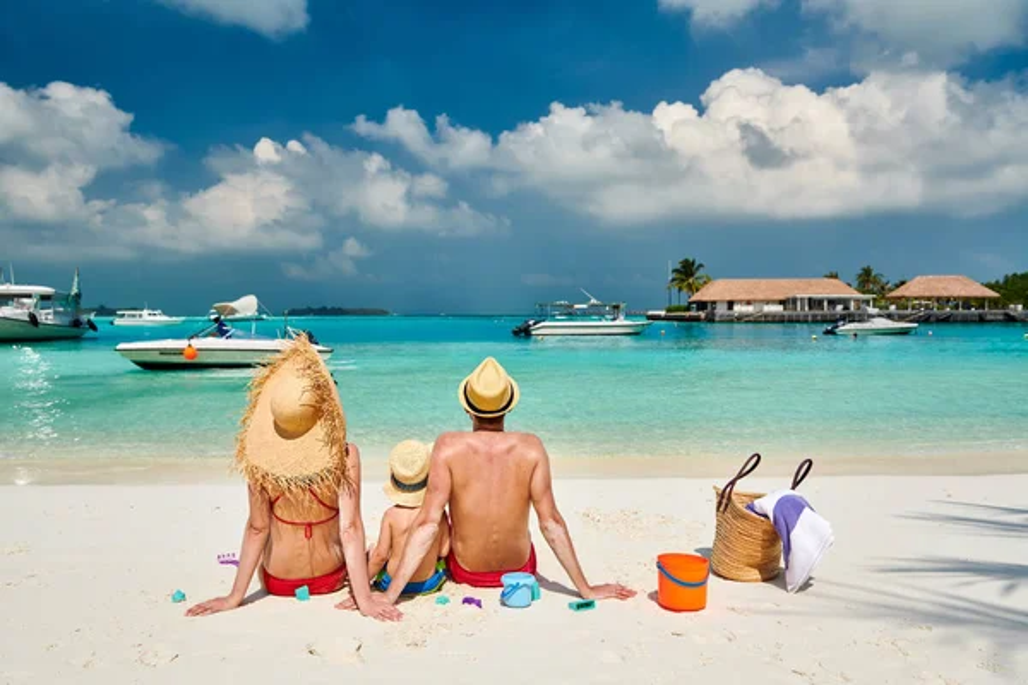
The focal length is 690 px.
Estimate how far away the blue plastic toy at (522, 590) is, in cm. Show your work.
Opposite edges: (500, 593), (540, 593)
Actual size ~ 21.6 cm
Apparent size = 540 - 500 = 40 px
Depth = focal length * actual size / apparent size = 690 * 21.6 / 40 = 372.6 cm
